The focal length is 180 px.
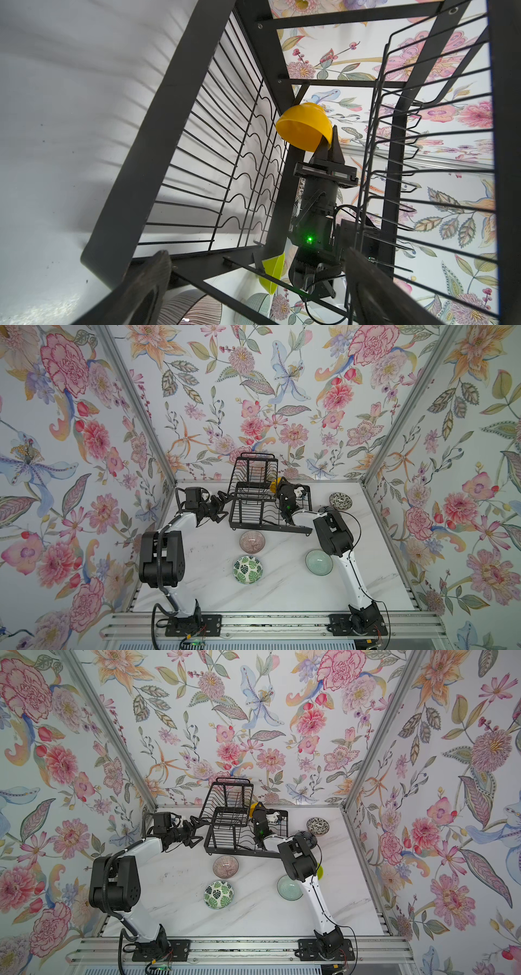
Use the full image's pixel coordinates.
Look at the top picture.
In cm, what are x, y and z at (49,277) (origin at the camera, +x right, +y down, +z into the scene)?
(-14.9, 8.0, 13.1)

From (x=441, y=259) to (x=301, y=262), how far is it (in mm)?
705

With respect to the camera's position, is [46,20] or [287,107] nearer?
[46,20]

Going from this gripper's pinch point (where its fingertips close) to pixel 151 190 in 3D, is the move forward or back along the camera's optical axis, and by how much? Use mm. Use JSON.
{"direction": "forward", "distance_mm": 26}

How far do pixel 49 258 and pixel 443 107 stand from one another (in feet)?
2.384

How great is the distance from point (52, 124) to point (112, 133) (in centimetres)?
3.4

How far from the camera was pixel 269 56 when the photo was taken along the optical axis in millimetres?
272

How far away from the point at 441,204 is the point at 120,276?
2.964 feet

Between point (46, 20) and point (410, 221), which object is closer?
point (46, 20)

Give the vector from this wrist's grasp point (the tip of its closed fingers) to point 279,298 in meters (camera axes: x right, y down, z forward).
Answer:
(0.096, 0.530, 0.717)

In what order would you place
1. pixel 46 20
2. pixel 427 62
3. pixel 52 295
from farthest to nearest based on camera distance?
pixel 427 62
pixel 52 295
pixel 46 20

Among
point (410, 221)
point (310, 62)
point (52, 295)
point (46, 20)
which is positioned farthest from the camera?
point (410, 221)

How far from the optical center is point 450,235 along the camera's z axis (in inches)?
25.93

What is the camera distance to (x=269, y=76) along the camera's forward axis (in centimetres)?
31.1

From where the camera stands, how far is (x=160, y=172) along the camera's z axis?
122 millimetres

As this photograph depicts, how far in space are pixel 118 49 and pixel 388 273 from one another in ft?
1.164

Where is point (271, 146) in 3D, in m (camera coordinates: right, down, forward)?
(0.031, -0.025, 0.408)

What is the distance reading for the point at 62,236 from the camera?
0.133 m

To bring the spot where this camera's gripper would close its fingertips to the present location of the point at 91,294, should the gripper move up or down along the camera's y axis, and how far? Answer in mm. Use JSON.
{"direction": "down", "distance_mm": 59}

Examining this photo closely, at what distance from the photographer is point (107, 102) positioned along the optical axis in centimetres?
14.4

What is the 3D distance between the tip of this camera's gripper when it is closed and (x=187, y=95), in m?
0.119

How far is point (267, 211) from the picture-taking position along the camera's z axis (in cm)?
46.1

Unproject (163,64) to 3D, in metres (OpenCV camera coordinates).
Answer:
(-0.093, -0.086, 0.179)

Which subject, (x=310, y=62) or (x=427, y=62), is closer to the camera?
(x=427, y=62)

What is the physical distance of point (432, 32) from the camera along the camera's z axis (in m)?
0.176

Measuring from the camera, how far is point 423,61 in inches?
8.00
